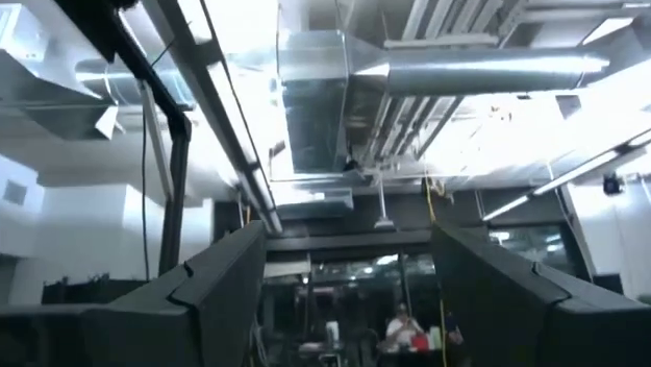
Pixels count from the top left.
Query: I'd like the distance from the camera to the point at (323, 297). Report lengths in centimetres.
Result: 432.2 cm
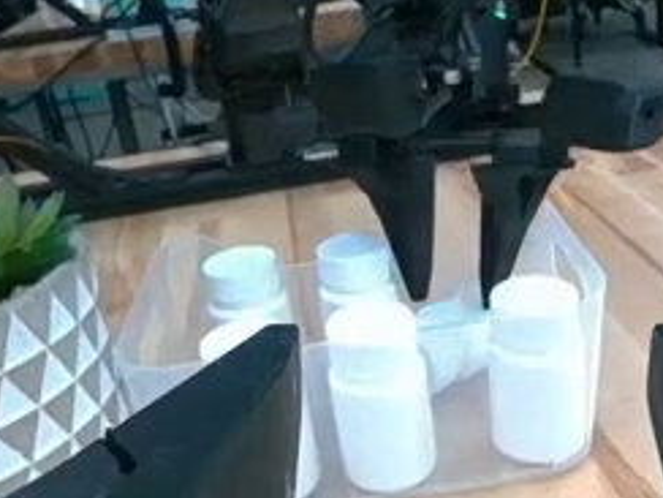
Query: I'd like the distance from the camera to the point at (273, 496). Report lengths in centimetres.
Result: 9.3 cm
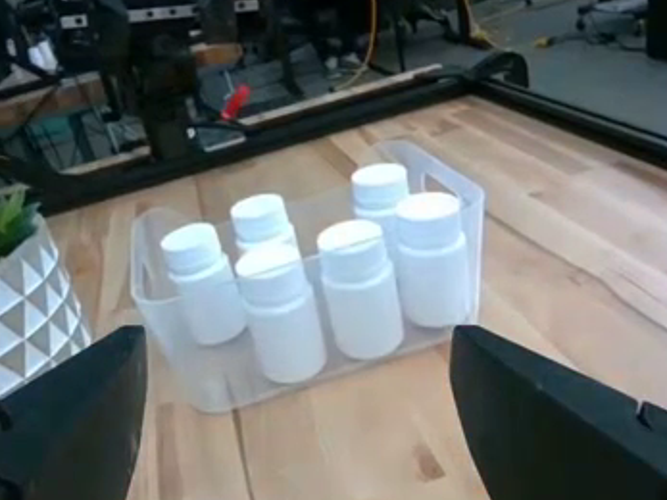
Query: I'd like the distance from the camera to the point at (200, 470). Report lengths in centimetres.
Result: 31.1 cm
